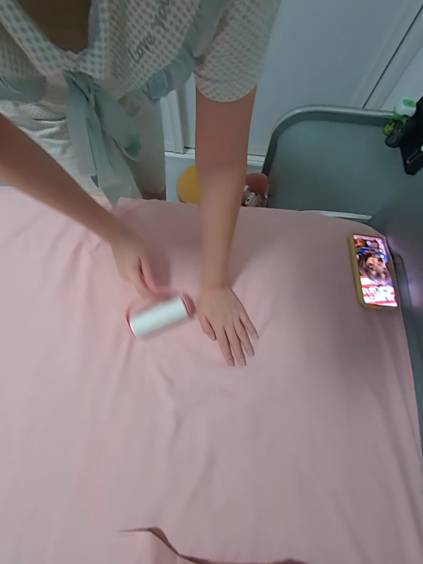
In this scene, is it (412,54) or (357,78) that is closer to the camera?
(412,54)

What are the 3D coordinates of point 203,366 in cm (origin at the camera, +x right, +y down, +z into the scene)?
(-1.4, 15.7, 43.6)

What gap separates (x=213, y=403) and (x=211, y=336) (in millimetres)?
115

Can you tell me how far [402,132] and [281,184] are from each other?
38.1 centimetres

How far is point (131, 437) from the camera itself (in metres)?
0.403

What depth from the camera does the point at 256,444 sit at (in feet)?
1.264

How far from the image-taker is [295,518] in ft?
1.137

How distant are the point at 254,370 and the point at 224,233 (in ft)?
0.819

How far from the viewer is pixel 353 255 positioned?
1.669 ft

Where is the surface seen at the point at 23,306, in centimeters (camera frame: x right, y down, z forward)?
(-37.5, 5.0, 48.3)

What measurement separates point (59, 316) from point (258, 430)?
430mm

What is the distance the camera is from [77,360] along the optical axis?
45.3cm

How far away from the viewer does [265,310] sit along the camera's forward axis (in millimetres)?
468

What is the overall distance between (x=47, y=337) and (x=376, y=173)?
1.019 meters

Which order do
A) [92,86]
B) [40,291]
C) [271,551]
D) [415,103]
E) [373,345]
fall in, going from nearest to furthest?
[92,86] < [271,551] < [373,345] < [40,291] < [415,103]

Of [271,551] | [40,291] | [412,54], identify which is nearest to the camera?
[271,551]

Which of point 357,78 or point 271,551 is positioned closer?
point 271,551

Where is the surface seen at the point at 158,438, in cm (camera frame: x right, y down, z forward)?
(-8.9, 26.4, 39.5)

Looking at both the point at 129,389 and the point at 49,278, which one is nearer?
the point at 129,389

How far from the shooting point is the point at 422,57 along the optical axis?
0.780 meters

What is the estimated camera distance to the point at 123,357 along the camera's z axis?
1.454ft

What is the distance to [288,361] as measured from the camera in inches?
16.91

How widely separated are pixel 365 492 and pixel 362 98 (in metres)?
1.352
